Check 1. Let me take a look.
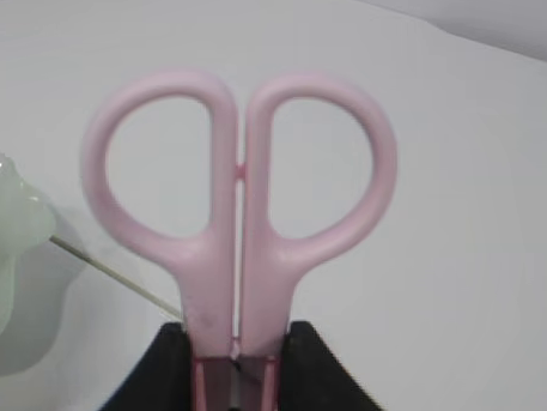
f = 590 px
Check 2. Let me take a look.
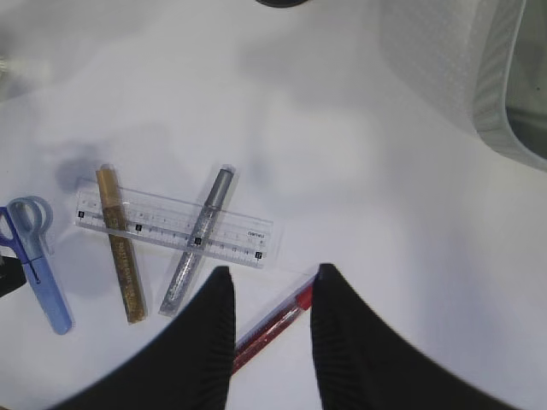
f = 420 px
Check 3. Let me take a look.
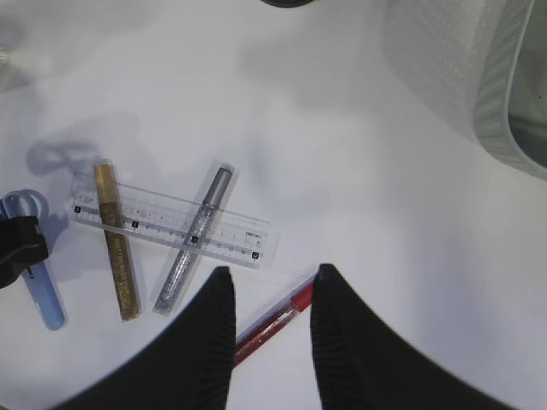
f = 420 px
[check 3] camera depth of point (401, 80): 12.7 inches
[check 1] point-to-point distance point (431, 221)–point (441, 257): 1.5 inches
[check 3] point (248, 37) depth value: 13.2 inches
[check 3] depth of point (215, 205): 13.4 inches
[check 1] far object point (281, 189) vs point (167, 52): Point (167, 52)
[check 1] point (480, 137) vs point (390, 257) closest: Point (390, 257)
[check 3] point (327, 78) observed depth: 13.0 inches
